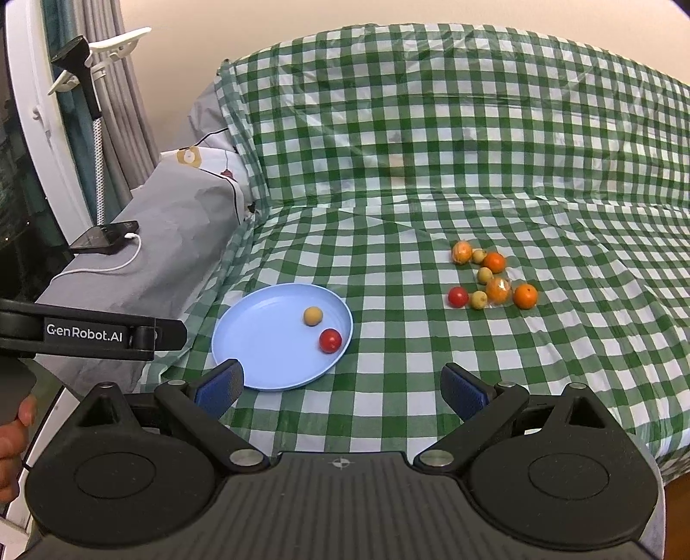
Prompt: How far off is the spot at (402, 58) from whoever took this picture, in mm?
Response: Maybe 594 millimetres.

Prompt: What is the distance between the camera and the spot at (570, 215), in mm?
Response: 584 millimetres, roughly.

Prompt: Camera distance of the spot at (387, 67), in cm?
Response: Somewhere near 61.1 centimetres.

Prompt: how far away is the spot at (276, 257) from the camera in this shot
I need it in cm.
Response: The spot at (276, 257) sits about 58.4 centimetres away.

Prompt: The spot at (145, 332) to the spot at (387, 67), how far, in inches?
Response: About 29.0 inches.

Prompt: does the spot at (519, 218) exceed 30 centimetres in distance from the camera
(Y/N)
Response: Y

